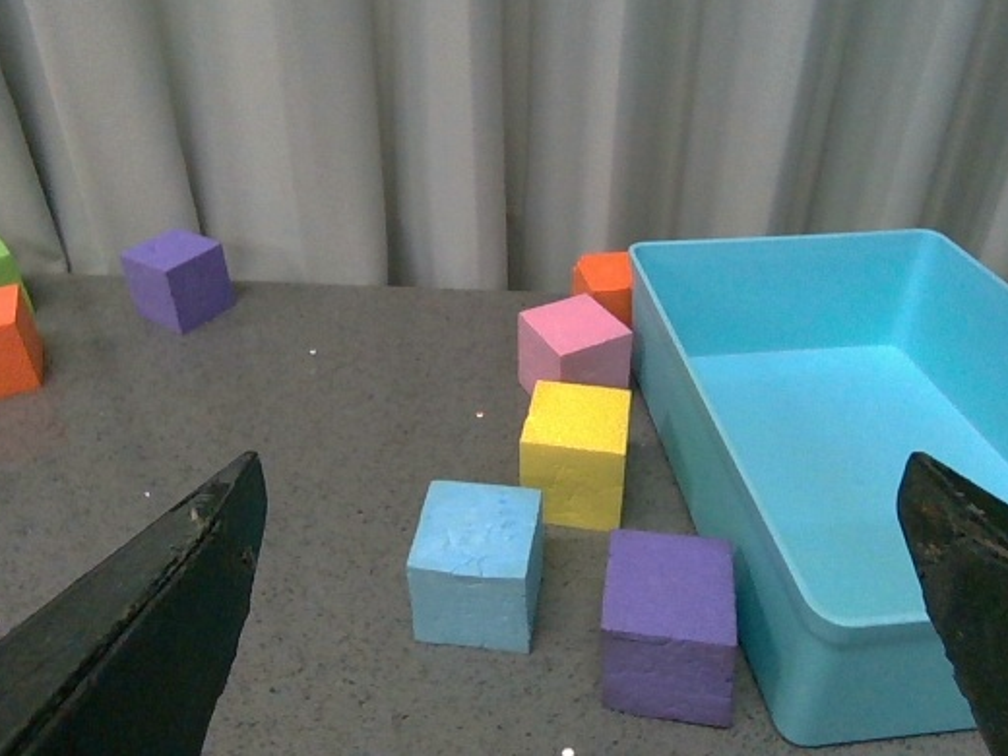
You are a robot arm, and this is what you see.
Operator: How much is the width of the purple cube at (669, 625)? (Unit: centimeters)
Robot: 5.7 cm
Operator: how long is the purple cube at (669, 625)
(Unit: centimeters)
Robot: 8.1 cm
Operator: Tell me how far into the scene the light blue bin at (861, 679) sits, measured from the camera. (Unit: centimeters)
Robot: 30.9 cm
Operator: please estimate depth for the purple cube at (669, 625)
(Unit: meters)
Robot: 0.331 m
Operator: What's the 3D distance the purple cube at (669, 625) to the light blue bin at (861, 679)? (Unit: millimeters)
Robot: 78 mm
